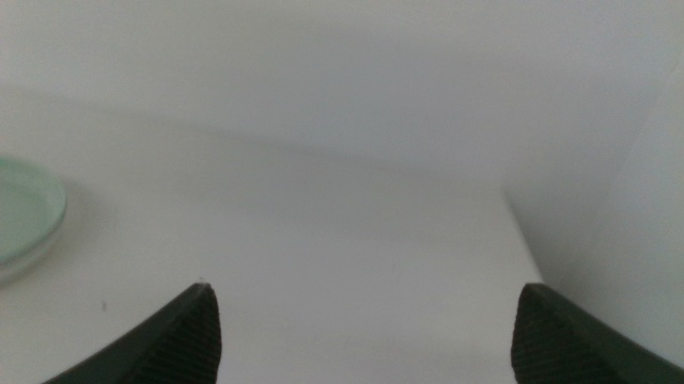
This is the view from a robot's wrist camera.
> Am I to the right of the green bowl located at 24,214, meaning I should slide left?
Yes
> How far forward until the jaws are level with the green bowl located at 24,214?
Approx. 267 mm
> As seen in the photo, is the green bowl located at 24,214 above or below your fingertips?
Above
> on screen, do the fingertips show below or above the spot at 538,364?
Above
